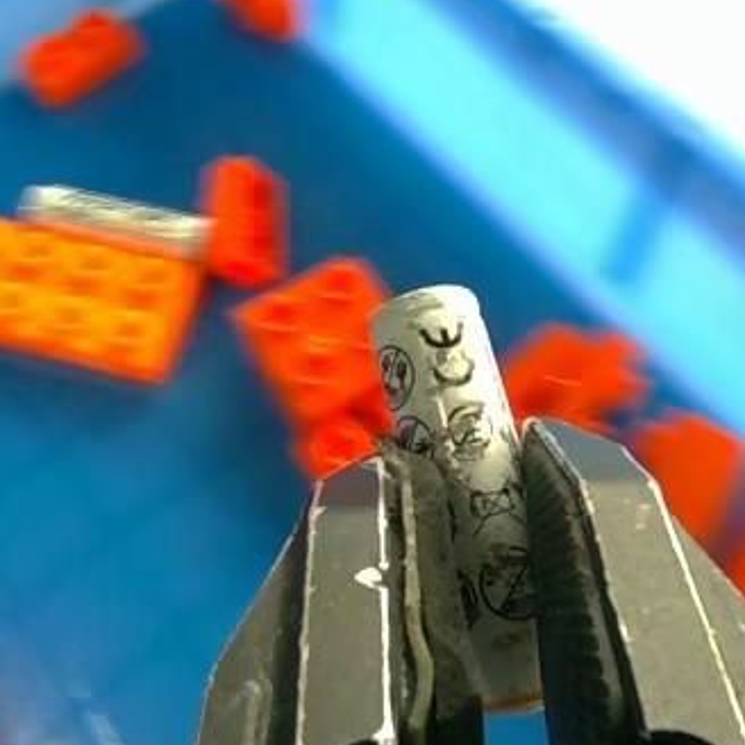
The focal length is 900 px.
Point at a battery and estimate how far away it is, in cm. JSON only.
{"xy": [430, 335], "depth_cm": 10.5}
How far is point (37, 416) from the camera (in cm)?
21.4
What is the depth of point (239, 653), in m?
0.066
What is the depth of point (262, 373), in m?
0.219
